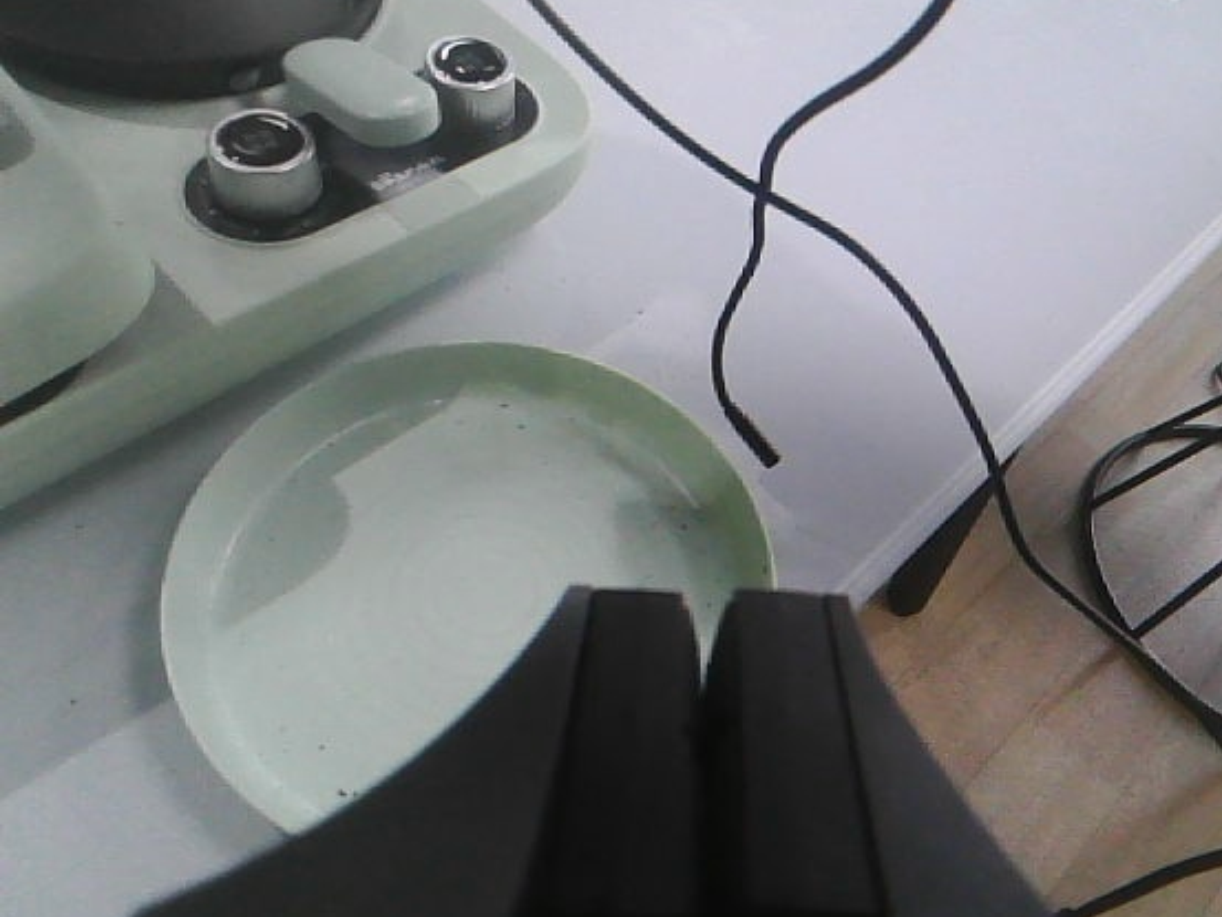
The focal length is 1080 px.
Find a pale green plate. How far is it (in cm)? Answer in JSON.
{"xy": [394, 526], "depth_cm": 36.3}
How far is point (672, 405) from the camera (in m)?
0.39
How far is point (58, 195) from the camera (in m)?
0.29
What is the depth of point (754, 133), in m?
0.53
